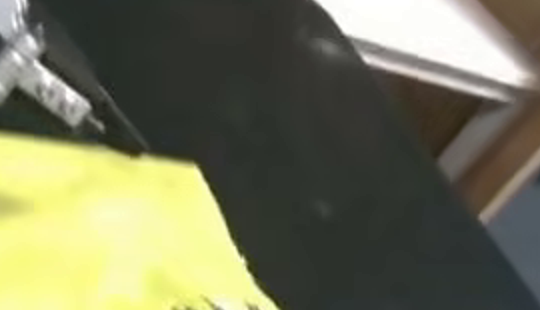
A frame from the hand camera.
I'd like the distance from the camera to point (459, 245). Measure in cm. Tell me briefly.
Its depth is about 56.9 cm.
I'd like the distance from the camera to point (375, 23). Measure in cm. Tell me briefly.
Its depth is about 93.0 cm.
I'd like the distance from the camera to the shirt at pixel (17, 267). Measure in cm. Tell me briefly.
Its depth is about 29.0 cm.
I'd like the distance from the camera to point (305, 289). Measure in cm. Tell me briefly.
Its depth is about 42.1 cm.
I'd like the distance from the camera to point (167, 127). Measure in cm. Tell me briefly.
Its depth is about 47.4 cm.
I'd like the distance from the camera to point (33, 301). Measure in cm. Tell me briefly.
Its depth is about 28.2 cm.
